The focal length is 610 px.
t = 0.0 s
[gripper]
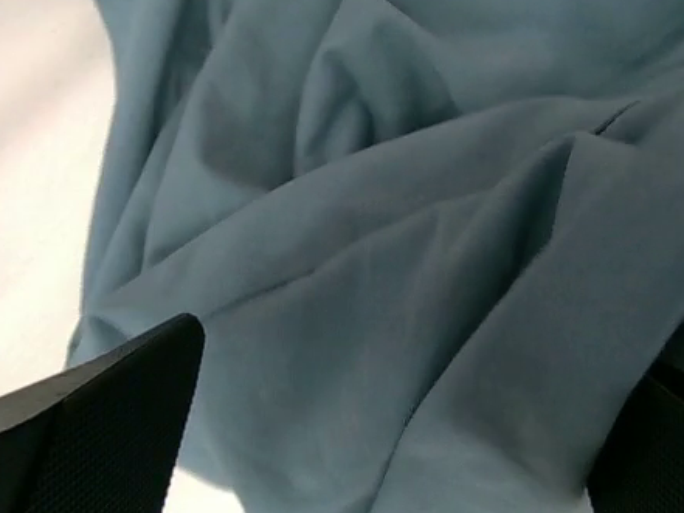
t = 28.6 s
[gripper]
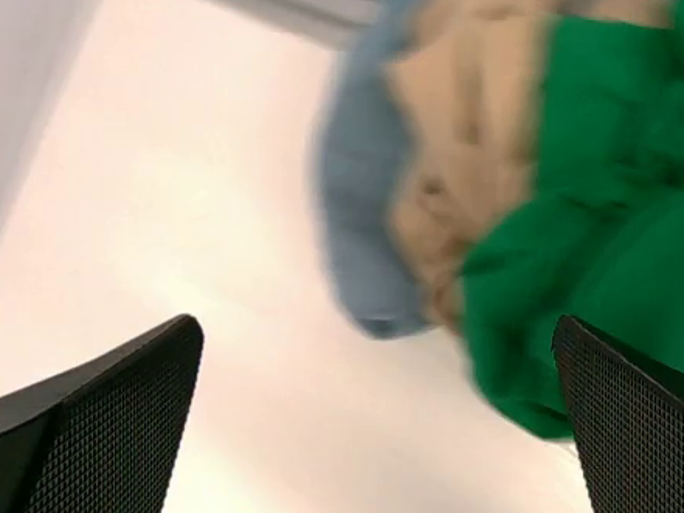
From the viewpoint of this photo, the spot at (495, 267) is 0.27 m away.
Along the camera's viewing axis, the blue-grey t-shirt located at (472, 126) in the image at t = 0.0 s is 0.18 m out.
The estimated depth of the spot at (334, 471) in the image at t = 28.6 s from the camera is 0.46 m.
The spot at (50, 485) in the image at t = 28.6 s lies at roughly 0.09 m from the camera.
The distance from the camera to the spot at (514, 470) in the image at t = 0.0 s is 0.11 m.
